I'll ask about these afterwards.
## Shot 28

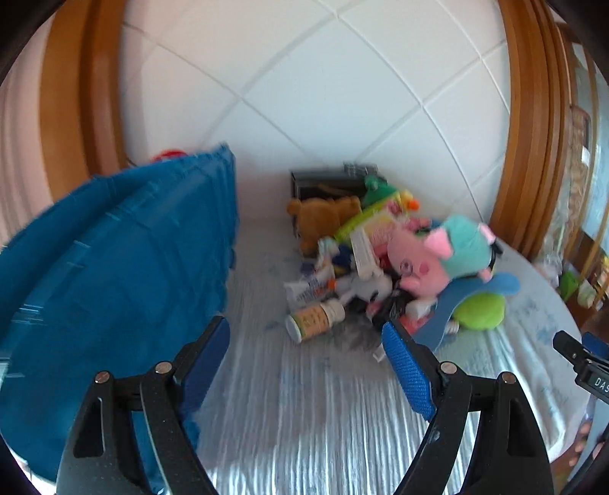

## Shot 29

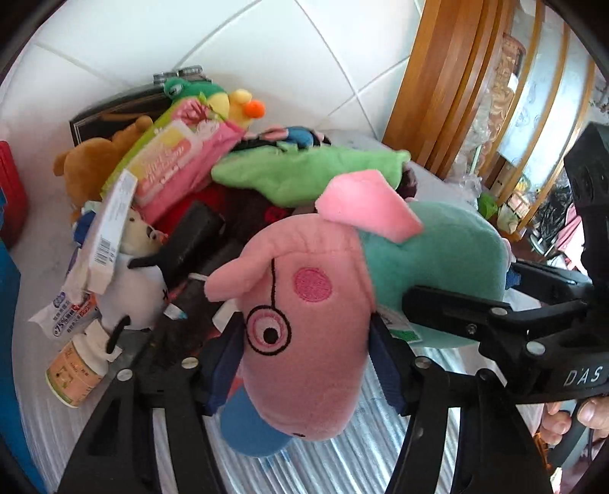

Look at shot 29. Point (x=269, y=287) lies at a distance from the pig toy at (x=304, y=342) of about 3.0 cm.
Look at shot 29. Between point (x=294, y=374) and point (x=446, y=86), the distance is 89.8 cm.
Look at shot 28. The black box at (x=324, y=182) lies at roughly 60.5 cm from the camera.
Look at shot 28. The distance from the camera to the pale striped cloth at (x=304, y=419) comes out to 27.6 cm.
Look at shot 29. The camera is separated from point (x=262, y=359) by 10.2 cm.
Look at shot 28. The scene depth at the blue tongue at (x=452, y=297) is 34.6 cm.
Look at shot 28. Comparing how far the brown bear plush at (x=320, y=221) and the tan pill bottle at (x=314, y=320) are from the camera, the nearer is the tan pill bottle.
